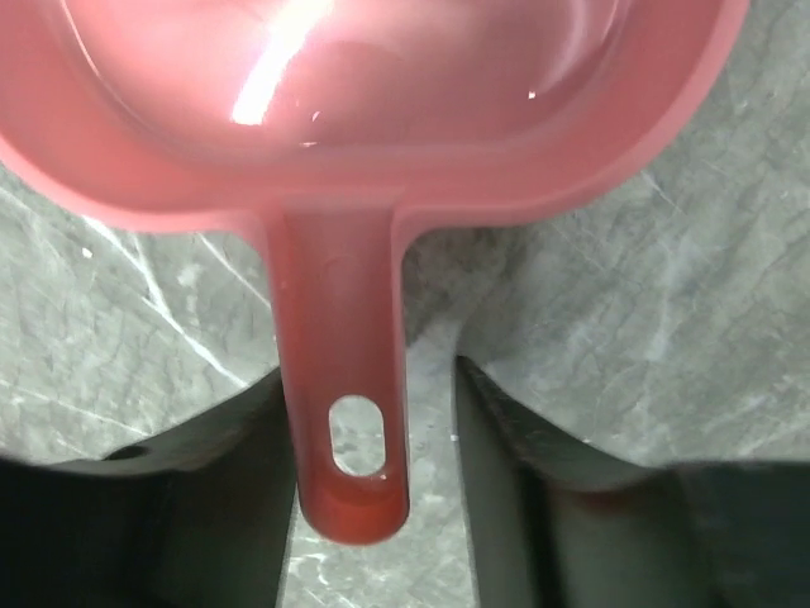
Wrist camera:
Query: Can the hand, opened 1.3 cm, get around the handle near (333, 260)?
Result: no
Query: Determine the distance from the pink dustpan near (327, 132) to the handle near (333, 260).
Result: approximately 3.7 cm
